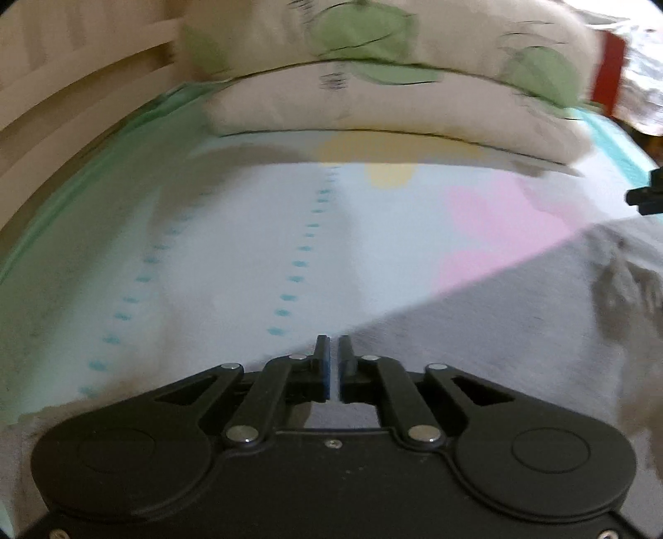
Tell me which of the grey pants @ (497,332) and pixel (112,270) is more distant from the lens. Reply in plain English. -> Pixel (112,270), I'd say.
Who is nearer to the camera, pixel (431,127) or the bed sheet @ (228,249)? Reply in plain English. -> The bed sheet @ (228,249), it seems.
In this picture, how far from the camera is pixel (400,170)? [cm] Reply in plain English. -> Somewhere near 34.7 cm.
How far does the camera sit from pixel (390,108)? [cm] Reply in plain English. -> It's about 37.9 cm away.
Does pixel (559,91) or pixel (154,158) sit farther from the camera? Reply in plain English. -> Pixel (154,158).
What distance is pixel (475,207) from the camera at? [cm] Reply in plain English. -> I'd estimate 29.7 cm.
